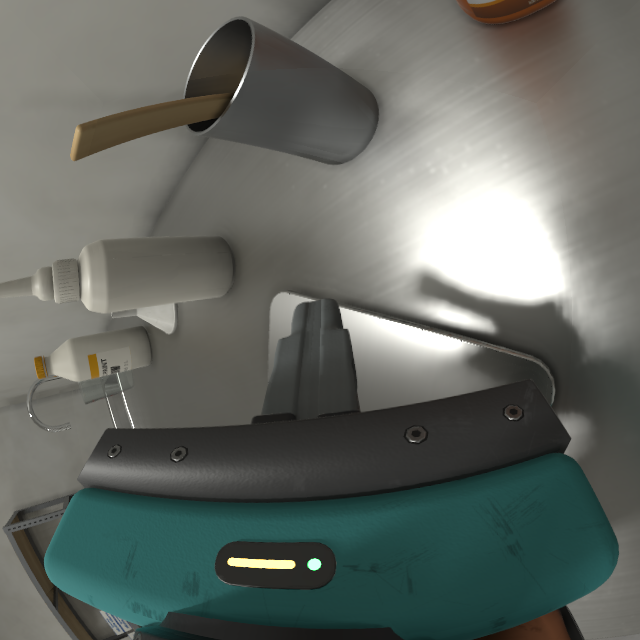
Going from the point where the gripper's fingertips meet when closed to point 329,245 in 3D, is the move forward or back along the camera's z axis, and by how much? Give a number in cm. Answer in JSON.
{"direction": "forward", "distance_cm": 8.5}

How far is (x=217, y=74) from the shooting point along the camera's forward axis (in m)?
0.16

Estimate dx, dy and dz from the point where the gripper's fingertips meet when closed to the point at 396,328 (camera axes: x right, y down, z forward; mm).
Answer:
(47, 6, 38)

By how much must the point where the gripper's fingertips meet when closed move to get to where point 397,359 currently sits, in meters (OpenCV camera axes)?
(0.048, 0.025, 0.041)

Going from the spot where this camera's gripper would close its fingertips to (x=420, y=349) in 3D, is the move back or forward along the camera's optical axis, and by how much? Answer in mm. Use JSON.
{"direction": "forward", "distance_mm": 29}

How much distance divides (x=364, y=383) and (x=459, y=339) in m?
0.07

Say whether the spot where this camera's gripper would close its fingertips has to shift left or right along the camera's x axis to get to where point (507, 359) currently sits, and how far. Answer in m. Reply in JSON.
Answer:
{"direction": "right", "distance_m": 0.098}

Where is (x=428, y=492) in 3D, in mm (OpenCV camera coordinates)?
(18, 28, 45)

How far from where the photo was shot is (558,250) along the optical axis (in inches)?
5.29

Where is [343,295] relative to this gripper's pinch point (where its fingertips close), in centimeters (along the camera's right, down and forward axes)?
(1.8, -1.7, 8.4)

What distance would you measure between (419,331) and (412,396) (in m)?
0.04

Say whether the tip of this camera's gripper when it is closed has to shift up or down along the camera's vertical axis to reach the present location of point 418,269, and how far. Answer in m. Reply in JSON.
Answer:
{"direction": "up", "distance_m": 0.031}

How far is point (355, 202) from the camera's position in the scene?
0.22m

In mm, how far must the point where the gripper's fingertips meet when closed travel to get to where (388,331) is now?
60

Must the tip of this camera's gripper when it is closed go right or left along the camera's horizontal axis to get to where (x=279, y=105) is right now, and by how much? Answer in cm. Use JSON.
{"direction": "left", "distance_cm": 2.0}

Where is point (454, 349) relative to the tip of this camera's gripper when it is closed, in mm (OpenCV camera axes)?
(75, 17, 15)

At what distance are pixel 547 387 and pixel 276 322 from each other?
0.670 feet

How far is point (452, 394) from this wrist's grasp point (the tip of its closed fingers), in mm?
90

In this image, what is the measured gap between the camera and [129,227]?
0.45m

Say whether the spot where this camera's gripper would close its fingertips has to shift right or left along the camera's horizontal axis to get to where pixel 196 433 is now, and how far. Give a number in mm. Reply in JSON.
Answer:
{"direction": "left", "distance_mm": 28}
